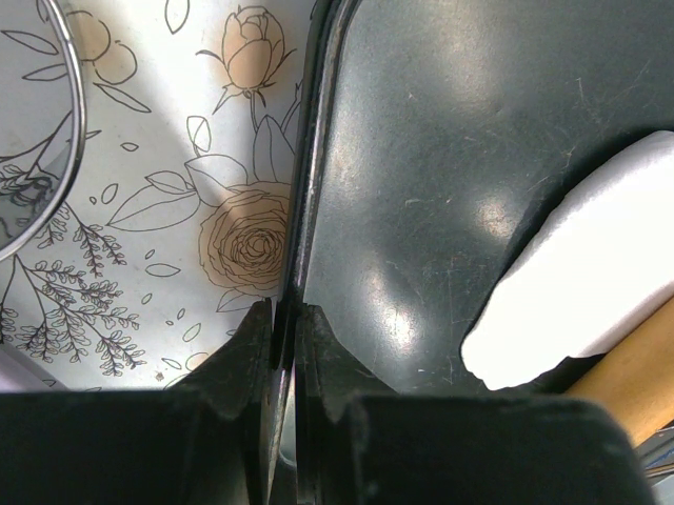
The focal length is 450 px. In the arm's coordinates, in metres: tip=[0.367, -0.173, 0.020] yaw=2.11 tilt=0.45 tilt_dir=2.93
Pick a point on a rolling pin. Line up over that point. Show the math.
Rolling pin: at (673, 360)
Spot straight below the gripper: (281, 298)
Gap right in the image ≈ 0.186 m
Gap up in the image ≈ -0.060 m
Image right, in the arm's axes = (cos(yaw), sin(yaw)) = (cos(2.11), sin(2.11)) = (-0.513, 0.858)
Image up, in the arm's axes = (-sin(yaw), cos(yaw)) = (-0.858, -0.513)
Move = gap right · image right + gap up · image up = 0.186 · (-0.513, 0.858) + (-0.060) · (-0.858, -0.513) = (-0.044, 0.190) m
Target = tip + move = (0.367, -0.173) + (-0.044, 0.190) = (0.323, 0.017) m
Length of the move = √((-0.044)² + 0.190²) = 0.195 m
Lined up before moving (within 0.02 m)? 0.195 ≥ 0.02, so no
